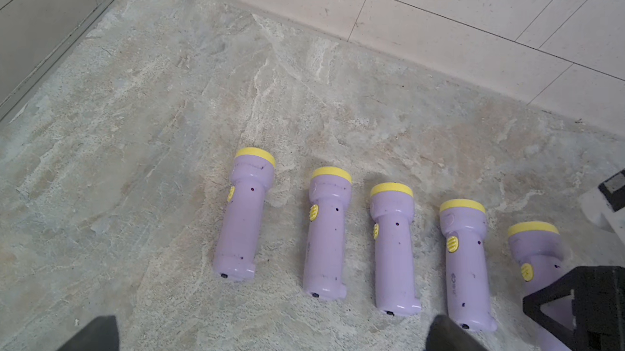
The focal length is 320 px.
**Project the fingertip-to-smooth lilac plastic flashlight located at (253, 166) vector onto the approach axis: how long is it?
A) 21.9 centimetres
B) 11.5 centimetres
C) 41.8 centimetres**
A)

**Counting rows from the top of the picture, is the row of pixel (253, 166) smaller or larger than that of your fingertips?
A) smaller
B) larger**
A)

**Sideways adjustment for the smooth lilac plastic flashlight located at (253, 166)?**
1.8 centimetres left

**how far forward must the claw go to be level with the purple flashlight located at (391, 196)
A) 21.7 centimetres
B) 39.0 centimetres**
A)

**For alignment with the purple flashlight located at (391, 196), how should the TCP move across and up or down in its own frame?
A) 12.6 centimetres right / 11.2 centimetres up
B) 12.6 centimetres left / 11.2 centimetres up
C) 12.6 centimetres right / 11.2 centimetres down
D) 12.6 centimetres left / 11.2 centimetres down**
C)

